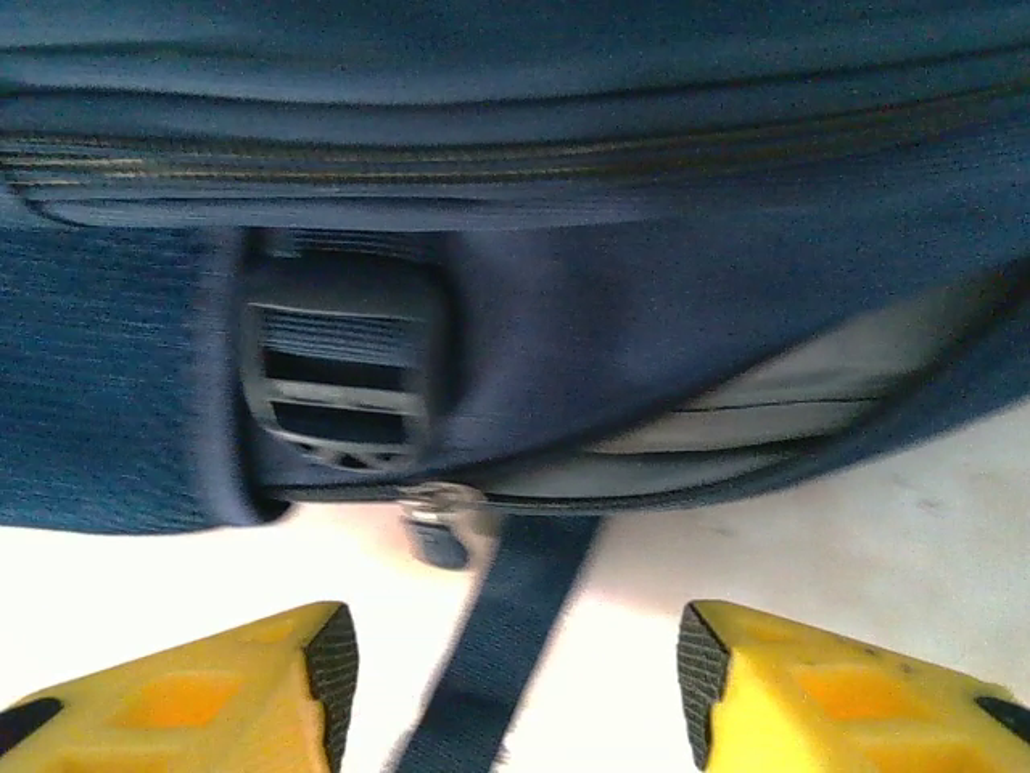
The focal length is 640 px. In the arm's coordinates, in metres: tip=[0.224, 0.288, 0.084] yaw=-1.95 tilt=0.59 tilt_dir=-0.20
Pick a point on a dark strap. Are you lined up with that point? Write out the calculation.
Dark strap: pixel (541, 551)
Where the gripper would land: (549, 564)
Offset right in the picture ≈ -0.001 m
Offset up in the picture ≈ 0.004 m
Picture right, in the arm's axes = (cos(yaw), sin(yaw)) = (cos(-1.95), sin(-1.95)) = (-0.370, -0.929)
Picture up, in the arm's axes = (-sin(yaw), cos(yaw)) = (0.929, -0.370)
Move = offset right × picture right + offset up × picture up = -0.001 × (-0.370, -0.929) + 0.004 × (0.929, -0.370) = (0.004, -0.001) m
Goal = tip + move = (0.224, 0.288) + (0.004, -0.001) = (0.228, 0.287) m
Distance to move = √(0.004² + (-0.001)²) = 0.004 m
Lined up (within 0.02 m)? 0.004 < 0.02, so yes
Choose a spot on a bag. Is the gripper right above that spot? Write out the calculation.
Bag: pixel (552, 258)
Where the gripper would land: (549, 564)
Offset right in the picture ≈ 0.005 m
Offset up in the picture ≈ 0.057 m
Picture right, in the arm's axes = (cos(yaw), sin(yaw)) = (cos(-1.95), sin(-1.95)) = (-0.370, -0.929)
Picture up, in the arm's axes = (-sin(yaw), cos(yaw)) = (0.929, -0.370)
Move = offset right × picture right + offset up × picture up = 0.005 × (-0.370, -0.929) + 0.057 × (0.929, -0.370) = (0.051, -0.026) m
Goal = tip + move = (0.224, 0.288) + (0.051, -0.026) = (0.275, 0.262) m
Distance to move = √(0.051² + (-0.026)²) = 0.057 m
Lined up (within 0.02 m)? 0.057 ≥ 0.02, so no
